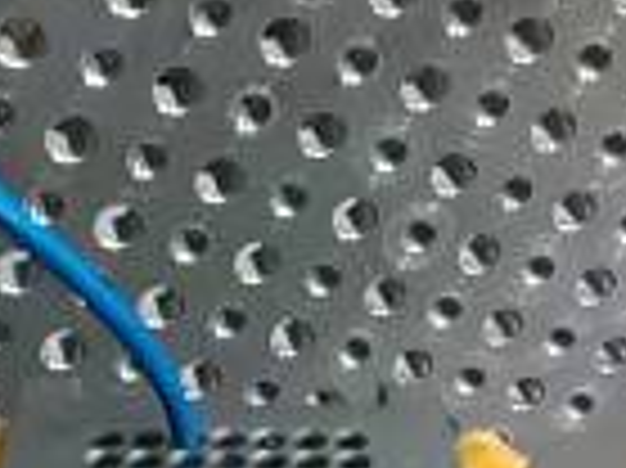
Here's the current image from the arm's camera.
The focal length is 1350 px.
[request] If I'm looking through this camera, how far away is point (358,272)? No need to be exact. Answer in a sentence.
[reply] The estimated depth of point (358,272) from the camera is 26 centimeters.
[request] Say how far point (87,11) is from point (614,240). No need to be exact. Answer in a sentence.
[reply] The segment joining point (87,11) and point (614,240) has a length of 12 centimeters.
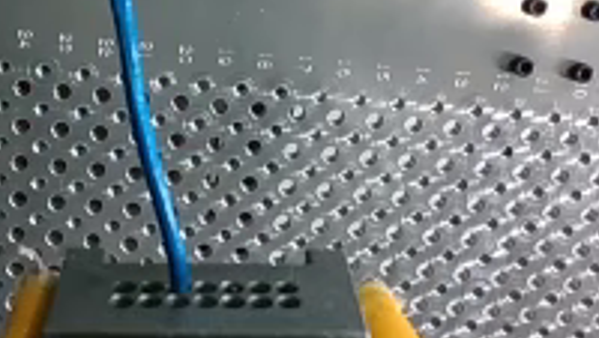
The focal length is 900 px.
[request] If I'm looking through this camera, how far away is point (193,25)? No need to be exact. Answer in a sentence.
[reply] The estimated depth of point (193,25) from the camera is 44 centimeters.
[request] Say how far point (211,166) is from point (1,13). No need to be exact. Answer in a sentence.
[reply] The segment joining point (211,166) and point (1,13) has a length of 13 centimeters.
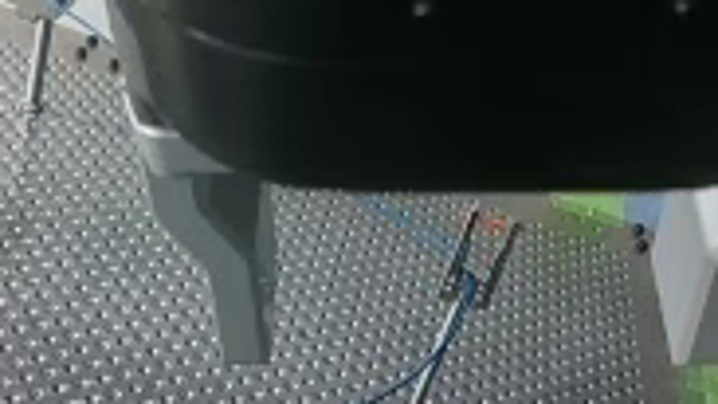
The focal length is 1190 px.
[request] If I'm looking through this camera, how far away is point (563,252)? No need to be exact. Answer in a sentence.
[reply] The estimated depth of point (563,252) from the camera is 103 centimeters.
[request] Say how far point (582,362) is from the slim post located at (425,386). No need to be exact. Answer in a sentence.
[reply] The segment joining point (582,362) and the slim post located at (425,386) has a length of 19 centimeters.
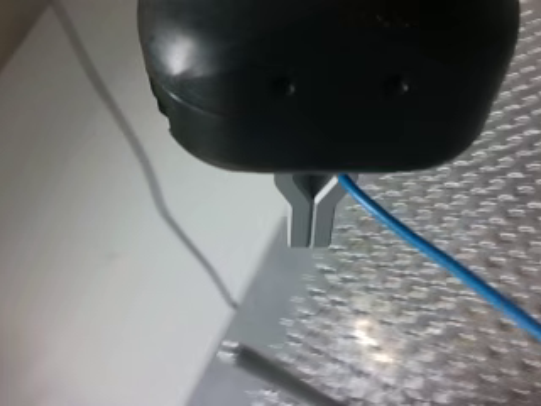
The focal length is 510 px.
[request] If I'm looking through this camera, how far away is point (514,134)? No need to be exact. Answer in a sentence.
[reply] The estimated depth of point (514,134) from the camera is 40 centimeters.
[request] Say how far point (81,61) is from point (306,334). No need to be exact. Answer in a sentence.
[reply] The segment joining point (81,61) and point (306,334) has a length of 193 centimeters.
